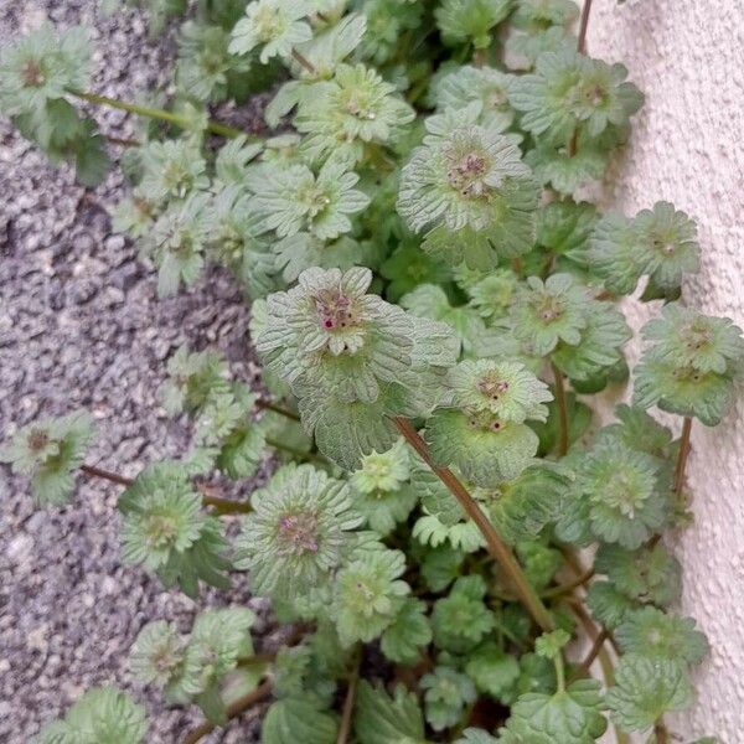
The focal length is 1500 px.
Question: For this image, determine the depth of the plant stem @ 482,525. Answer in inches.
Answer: The plant stem @ 482,525 sits about 10.8 inches away.

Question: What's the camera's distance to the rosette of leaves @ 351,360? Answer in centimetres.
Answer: 23.1 centimetres or so.

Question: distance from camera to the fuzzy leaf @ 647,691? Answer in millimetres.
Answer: 279 millimetres from the camera.

